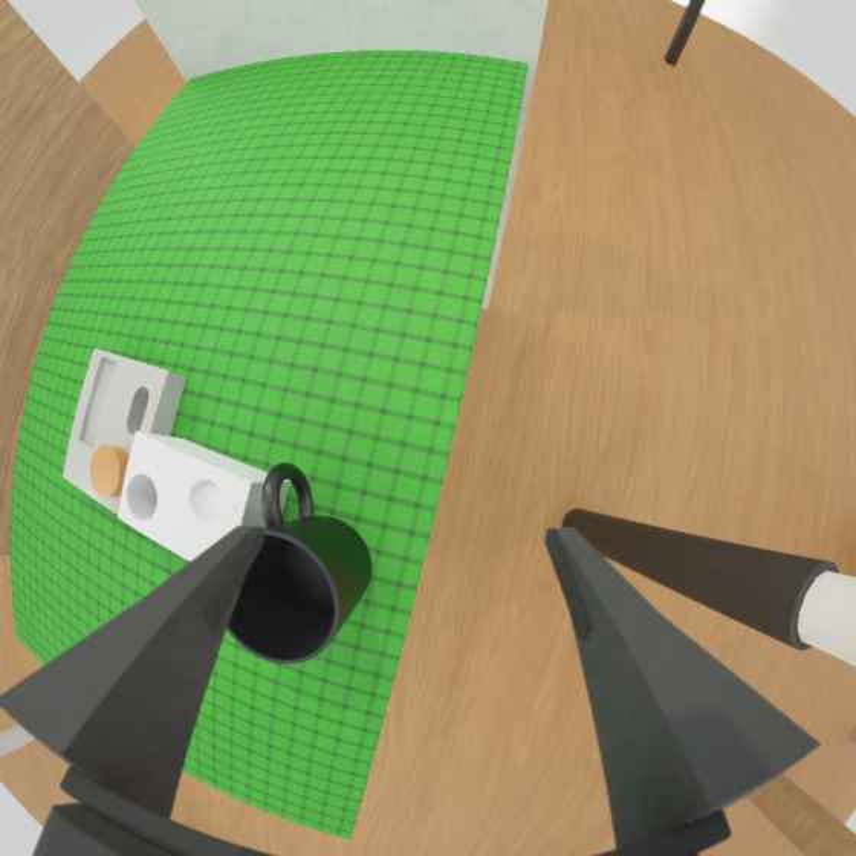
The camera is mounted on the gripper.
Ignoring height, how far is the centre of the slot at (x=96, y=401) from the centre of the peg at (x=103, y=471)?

71 millimetres

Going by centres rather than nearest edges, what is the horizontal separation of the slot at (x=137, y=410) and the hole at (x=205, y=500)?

119 millimetres

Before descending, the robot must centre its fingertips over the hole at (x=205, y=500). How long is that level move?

131 millimetres

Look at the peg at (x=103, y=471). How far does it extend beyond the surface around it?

16 millimetres

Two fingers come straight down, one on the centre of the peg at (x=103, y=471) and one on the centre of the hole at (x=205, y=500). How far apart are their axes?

123 millimetres

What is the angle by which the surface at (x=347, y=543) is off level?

89°

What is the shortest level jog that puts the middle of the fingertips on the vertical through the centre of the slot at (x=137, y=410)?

240 millimetres

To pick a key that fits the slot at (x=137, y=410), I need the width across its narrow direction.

20 millimetres

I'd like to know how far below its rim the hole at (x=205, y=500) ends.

6 millimetres

